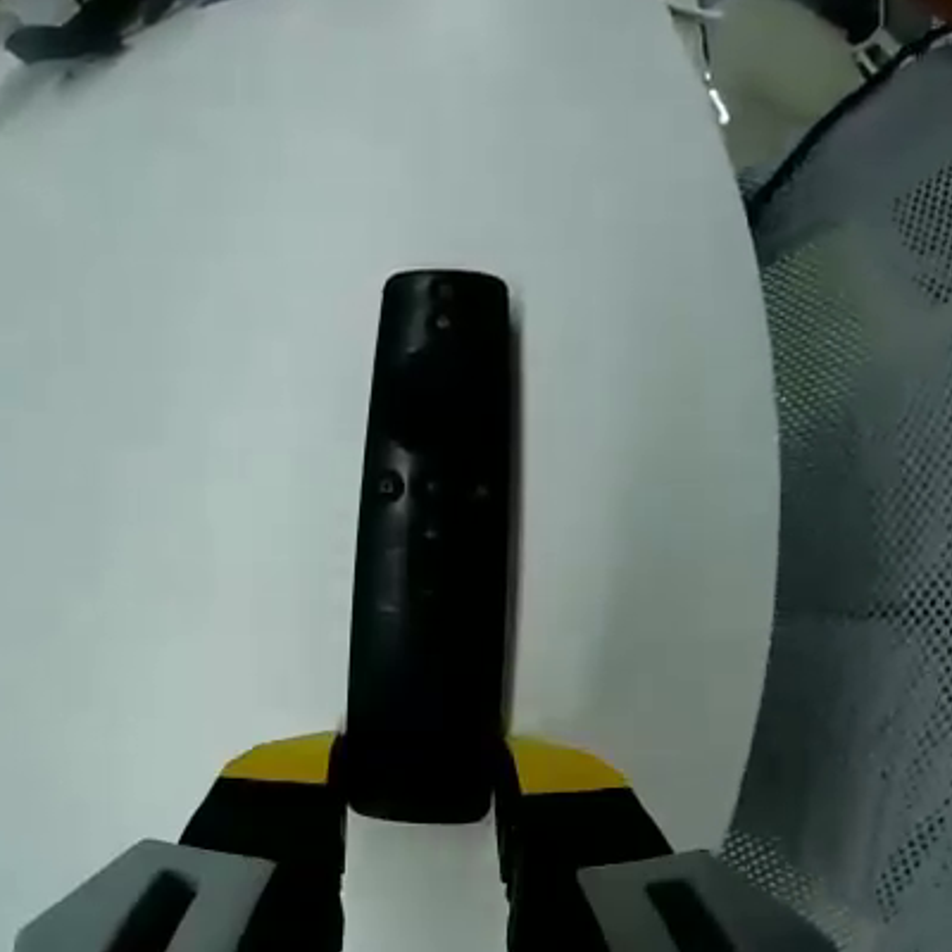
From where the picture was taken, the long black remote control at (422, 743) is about 11.0 cm away.
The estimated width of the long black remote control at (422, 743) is 3.7 cm.
